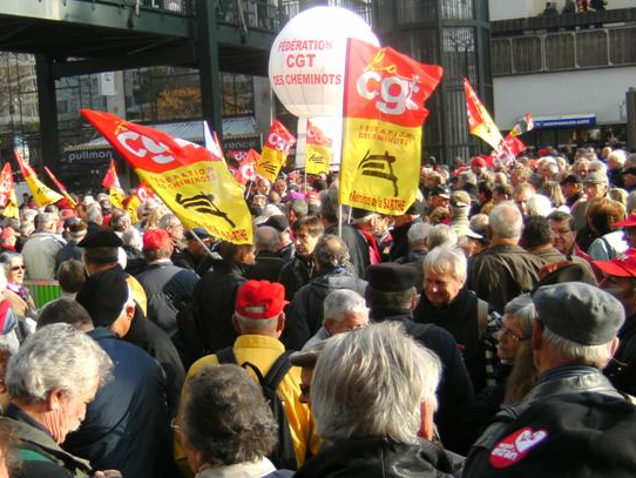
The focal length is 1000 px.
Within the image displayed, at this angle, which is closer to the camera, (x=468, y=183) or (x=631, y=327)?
(x=631, y=327)

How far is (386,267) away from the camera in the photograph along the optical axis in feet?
16.1

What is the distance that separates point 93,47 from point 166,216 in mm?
21922

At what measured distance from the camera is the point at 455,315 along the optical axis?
5.39 meters

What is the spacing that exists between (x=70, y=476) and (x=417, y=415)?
3.67ft

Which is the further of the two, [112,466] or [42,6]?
[42,6]

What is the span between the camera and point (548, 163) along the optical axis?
13040mm

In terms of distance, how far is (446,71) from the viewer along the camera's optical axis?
31180mm

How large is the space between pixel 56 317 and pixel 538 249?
3.43 meters

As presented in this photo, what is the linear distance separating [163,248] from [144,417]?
123 inches

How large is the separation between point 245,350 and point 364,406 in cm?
197

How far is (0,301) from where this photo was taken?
5.73m

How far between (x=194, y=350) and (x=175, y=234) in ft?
9.98

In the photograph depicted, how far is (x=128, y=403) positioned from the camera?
4259 millimetres

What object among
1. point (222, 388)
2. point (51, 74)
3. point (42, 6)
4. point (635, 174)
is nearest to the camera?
point (222, 388)

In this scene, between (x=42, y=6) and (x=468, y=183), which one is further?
(x=42, y=6)

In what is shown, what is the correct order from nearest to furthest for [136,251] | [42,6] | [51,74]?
[136,251] → [42,6] → [51,74]

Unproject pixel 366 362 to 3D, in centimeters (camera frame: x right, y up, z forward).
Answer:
(13, -34, 276)

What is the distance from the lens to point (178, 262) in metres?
8.87

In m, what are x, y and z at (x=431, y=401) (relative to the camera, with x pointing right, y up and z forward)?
(0.33, -0.48, 2.97)

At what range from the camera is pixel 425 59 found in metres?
30.7

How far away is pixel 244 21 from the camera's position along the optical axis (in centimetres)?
3019

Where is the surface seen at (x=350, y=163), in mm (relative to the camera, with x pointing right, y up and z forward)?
(238, 557, 7432)
